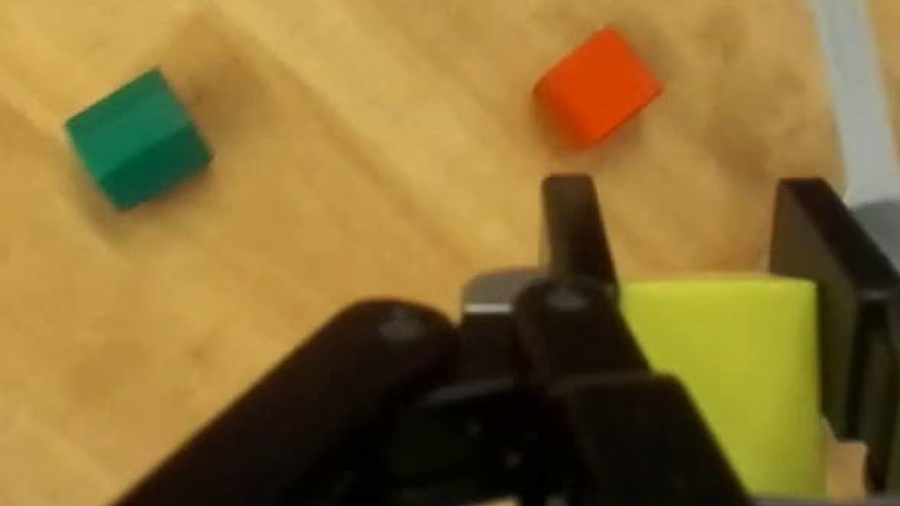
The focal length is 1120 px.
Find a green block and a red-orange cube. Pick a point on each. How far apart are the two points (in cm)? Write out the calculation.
Green block: at (133, 136), depth ≈ 38.6 cm
Red-orange cube: at (595, 87), depth ≈ 41.6 cm
Difference across the image ≈ 16.3 cm
Depth difference = 41.6 - 38.6 = 3.0 cm
Total distance = sqrt(difference across the image^2 + depth difference^2) = sqrt(16.3^2 + 3.0^2) = 16.6 cm
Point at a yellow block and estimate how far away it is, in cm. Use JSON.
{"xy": [725, 327], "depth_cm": 14.5}
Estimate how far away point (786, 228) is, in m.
0.164
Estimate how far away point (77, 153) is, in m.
0.420
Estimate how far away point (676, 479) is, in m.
0.090
